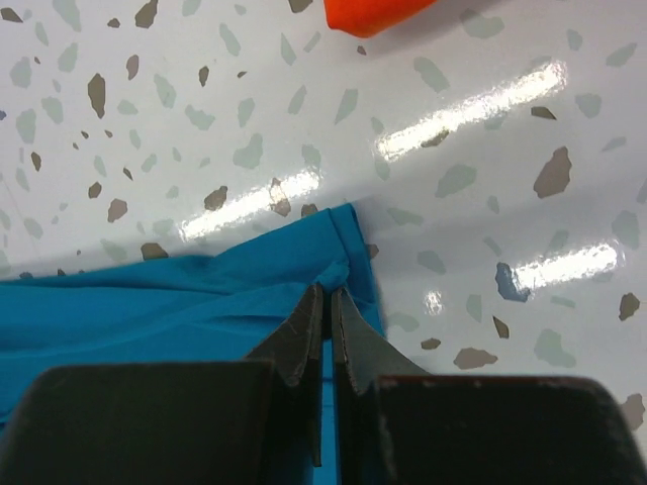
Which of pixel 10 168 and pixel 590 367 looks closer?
pixel 590 367

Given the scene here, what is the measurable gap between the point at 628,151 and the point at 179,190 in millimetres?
226

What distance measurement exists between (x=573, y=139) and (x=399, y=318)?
116 millimetres

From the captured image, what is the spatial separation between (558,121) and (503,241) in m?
0.06

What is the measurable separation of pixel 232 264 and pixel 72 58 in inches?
6.31

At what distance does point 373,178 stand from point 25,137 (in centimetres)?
24.1

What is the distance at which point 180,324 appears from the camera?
0.24 metres

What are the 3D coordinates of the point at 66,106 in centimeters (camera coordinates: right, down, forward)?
(-16.8, -9.0, 24.9)

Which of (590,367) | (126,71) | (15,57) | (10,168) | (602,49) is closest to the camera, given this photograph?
(602,49)

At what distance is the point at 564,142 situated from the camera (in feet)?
0.55

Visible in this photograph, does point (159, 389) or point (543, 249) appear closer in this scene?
point (159, 389)

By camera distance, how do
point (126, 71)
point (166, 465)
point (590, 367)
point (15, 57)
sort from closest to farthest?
point (166, 465)
point (590, 367)
point (126, 71)
point (15, 57)

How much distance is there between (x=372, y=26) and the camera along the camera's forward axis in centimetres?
15.1

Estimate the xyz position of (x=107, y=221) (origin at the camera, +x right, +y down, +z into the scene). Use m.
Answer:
(-0.148, -0.018, 0.260)

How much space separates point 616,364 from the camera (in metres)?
0.18

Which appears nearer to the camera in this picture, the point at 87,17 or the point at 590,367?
the point at 590,367

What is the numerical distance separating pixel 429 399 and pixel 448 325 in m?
0.18

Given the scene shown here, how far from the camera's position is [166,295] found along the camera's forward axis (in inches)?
9.44

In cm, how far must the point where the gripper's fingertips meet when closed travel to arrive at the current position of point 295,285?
6.7

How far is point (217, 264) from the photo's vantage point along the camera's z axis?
0.23 metres

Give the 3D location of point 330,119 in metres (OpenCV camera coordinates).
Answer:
(-0.001, -0.064, 0.198)

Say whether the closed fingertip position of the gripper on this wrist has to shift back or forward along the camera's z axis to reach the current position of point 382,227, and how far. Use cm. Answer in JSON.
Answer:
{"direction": "forward", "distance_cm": 5.3}

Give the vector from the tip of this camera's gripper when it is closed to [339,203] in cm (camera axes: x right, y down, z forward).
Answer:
(0.5, -4.1, 5.8)

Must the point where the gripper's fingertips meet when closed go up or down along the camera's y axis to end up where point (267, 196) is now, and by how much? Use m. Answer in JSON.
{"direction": "up", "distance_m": 0.047}

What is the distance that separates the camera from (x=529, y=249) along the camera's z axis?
18.3 centimetres

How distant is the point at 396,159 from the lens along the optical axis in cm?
19.3

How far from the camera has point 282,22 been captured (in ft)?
0.64
